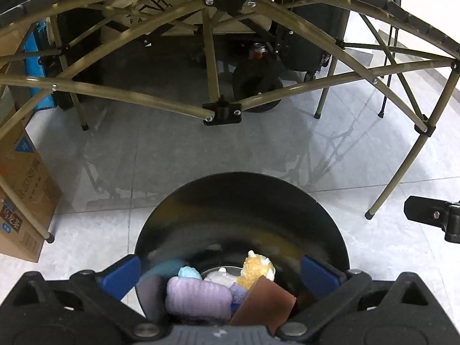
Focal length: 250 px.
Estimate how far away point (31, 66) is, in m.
0.670
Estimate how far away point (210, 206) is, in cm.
33.0
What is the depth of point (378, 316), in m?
0.058
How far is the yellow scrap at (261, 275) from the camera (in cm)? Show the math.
Real size ≈ 5.7 cm
Endpoints: (242, 267), (273, 281)
Apparent size = √((273 − 242)² + (281 − 267)²) = 34 px
Depth = focal length × real size ÷ apparent size = 250 × 5.7 ÷ 34 = 41.9 cm
